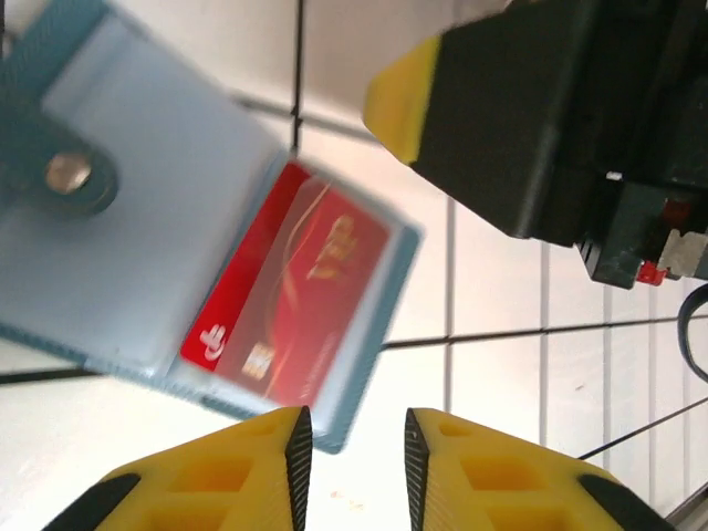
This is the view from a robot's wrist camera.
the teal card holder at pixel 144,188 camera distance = 149 millimeters
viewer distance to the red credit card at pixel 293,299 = 166 millimeters
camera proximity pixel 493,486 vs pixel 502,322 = pixel 493,486
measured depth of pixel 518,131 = 107 millimeters
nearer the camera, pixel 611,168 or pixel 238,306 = pixel 611,168
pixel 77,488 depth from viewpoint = 145 millimeters
